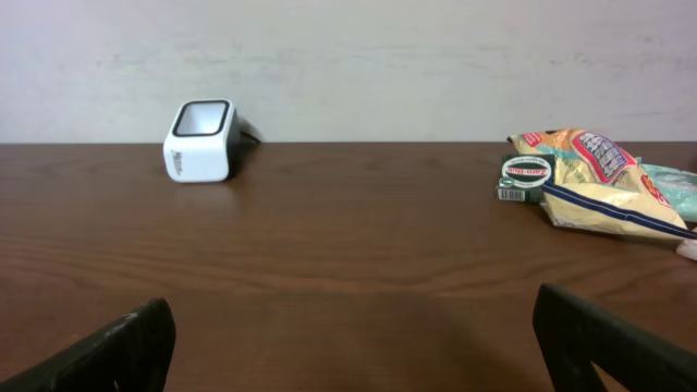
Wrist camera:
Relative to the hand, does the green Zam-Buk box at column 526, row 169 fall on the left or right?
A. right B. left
A.
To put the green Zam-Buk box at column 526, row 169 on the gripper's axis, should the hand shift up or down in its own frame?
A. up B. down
B.
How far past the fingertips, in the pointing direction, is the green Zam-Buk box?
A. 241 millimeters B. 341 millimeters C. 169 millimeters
B.
